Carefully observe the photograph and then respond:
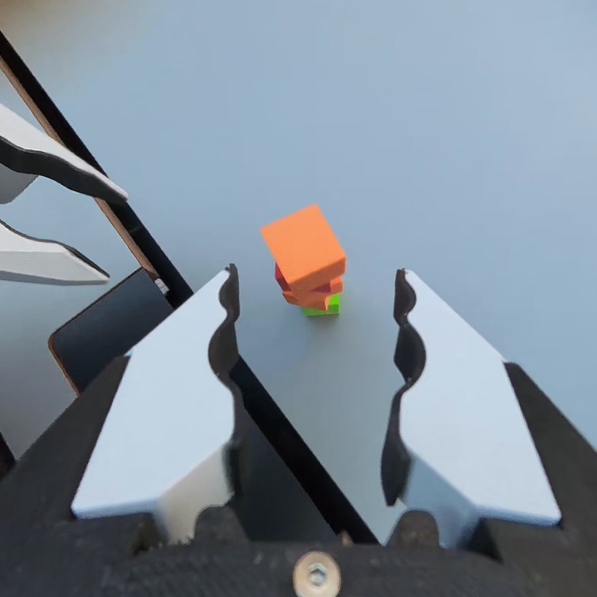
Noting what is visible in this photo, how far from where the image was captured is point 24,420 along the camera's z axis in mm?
310

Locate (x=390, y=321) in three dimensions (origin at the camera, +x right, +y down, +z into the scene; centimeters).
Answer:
(7.0, 1.8, 29.2)

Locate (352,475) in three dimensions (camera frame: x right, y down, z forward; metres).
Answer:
(0.038, 0.124, 0.270)

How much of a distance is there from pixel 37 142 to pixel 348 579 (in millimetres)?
219

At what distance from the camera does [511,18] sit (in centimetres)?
33.8

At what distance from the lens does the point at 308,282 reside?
160 mm

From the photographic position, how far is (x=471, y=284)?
0.290 meters

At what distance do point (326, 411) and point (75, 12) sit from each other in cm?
44.0

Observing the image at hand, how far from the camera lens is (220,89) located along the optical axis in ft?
1.171

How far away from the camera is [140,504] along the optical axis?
0.063 metres

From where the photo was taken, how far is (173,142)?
350 mm

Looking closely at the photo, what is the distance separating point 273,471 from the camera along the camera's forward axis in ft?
0.912

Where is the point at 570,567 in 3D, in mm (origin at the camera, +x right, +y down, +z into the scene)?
(38, 37, 52)

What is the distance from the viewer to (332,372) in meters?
0.289

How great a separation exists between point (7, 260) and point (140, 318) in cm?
15.1
